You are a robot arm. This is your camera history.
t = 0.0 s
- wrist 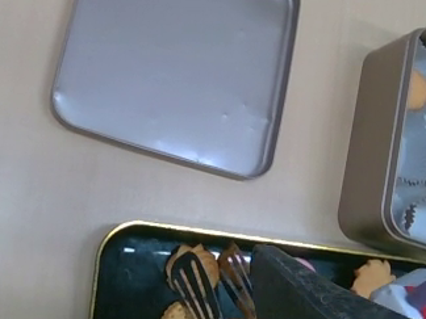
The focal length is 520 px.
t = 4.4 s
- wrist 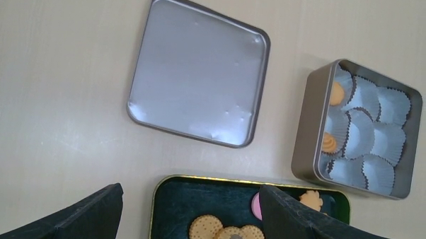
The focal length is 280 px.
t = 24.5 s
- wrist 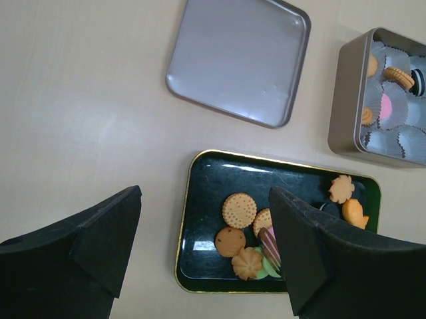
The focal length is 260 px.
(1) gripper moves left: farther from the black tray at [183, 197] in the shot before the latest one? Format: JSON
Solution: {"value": false}
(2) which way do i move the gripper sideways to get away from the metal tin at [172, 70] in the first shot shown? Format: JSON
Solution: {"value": "left"}
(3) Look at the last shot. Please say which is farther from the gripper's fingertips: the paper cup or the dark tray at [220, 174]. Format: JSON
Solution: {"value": "paper cup"}
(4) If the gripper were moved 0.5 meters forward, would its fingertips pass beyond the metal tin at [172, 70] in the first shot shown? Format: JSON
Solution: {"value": true}
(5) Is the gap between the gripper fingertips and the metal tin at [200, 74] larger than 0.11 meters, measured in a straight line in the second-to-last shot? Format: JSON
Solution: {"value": true}
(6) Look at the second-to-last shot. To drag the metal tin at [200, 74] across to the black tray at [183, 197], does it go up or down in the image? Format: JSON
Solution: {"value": "down"}
